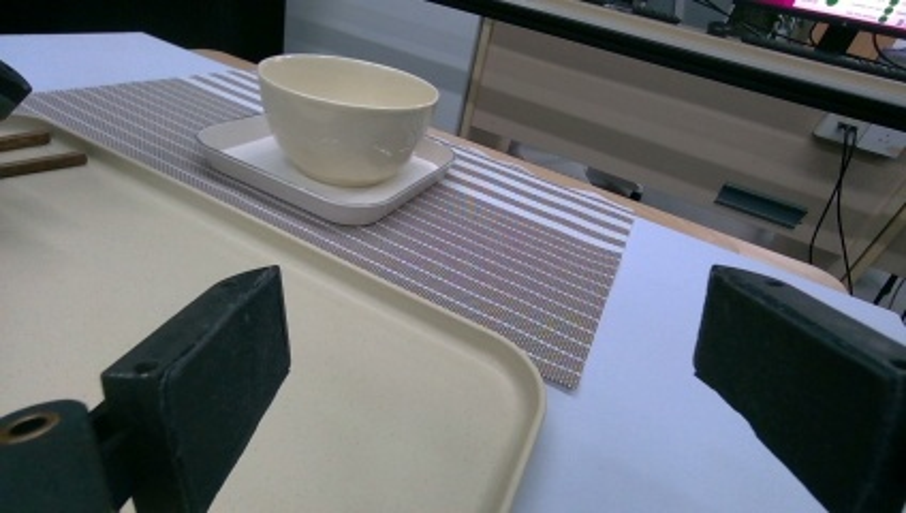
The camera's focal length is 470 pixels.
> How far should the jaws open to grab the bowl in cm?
Approximately 10.0 centimeters
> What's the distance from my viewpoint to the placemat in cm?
Approximately 30.9 centimeters
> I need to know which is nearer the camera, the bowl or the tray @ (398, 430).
The tray
